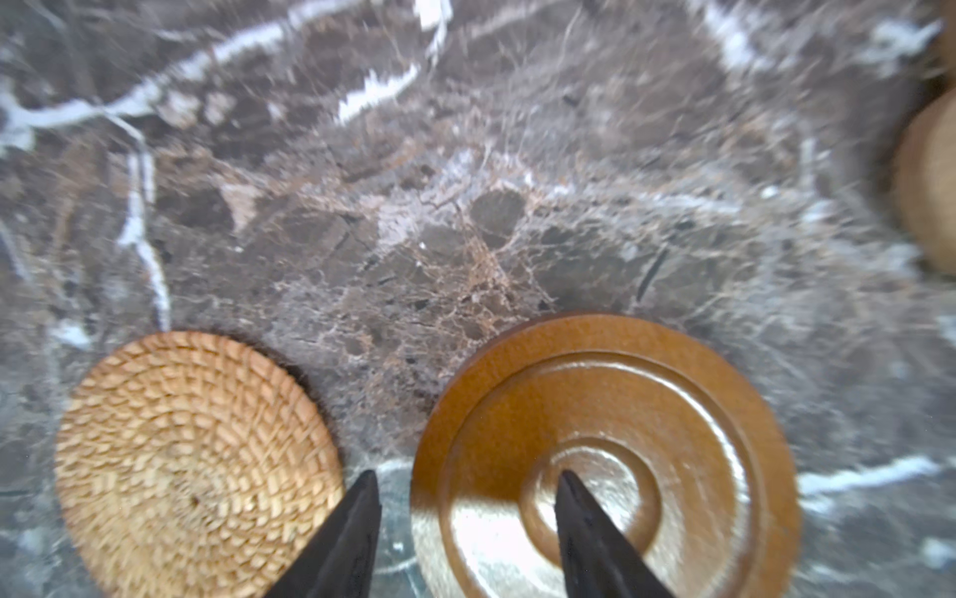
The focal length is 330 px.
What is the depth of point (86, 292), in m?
0.119
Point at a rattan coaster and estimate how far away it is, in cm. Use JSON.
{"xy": [190, 455], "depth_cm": 11.5}
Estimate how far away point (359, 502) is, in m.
0.080
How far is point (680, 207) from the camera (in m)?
0.098
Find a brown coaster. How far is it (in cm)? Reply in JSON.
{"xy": [646, 414], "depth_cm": 9.6}
